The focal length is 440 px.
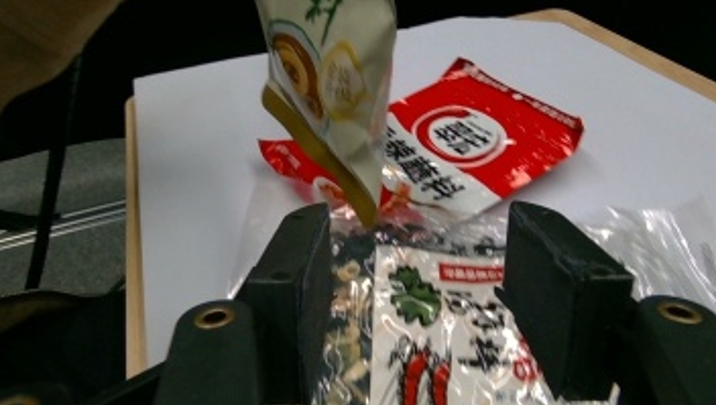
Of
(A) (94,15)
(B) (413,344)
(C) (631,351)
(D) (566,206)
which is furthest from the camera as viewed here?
(D) (566,206)

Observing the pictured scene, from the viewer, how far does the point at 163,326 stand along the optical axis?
25.7 cm

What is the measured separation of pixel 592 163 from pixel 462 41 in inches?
9.63

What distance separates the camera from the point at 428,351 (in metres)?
0.202

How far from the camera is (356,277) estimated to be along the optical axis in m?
0.229

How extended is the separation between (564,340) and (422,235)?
7.18 inches

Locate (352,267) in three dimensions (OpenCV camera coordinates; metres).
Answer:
(-0.002, 0.034, 0.233)

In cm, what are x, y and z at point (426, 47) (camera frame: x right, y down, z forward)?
(7.9, -17.8, 50.7)

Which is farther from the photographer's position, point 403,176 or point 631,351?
point 403,176

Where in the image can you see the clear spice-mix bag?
(460, 328)

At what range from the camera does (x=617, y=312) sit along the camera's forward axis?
0.068 m

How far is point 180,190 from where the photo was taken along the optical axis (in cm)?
34.3

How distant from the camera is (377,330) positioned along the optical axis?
209 mm

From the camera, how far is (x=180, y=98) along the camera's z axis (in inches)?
17.50

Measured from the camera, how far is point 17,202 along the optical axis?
53.66 inches

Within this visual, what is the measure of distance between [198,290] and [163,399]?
9.28 inches

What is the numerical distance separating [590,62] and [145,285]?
474 millimetres

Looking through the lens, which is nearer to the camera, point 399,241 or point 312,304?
point 312,304
